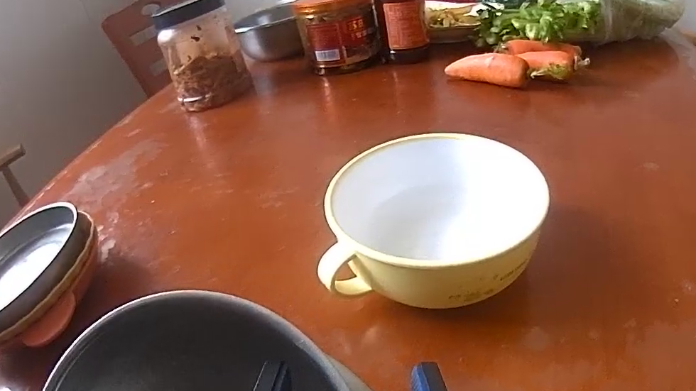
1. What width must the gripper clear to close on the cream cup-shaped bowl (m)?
0.103 m.
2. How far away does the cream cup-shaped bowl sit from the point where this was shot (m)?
0.253 m.
